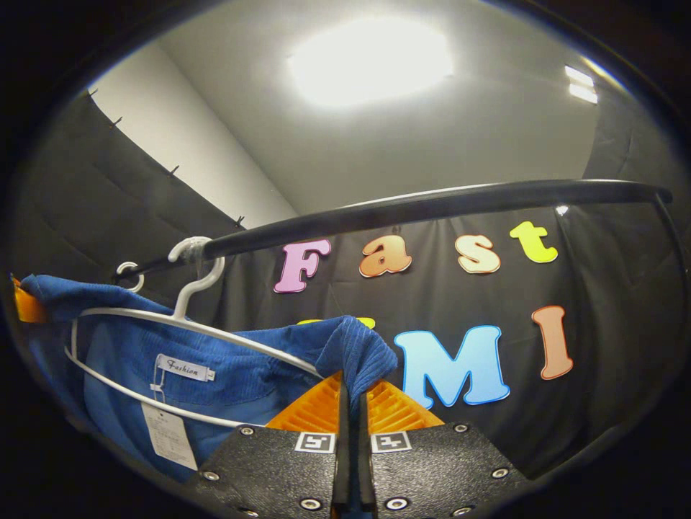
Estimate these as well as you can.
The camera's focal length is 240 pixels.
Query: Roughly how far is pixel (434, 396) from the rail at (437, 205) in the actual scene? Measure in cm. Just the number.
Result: 66.7
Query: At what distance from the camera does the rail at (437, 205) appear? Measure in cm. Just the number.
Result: 11.3
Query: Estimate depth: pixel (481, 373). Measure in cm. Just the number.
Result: 51.3
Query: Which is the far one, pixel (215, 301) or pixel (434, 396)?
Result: pixel (215, 301)
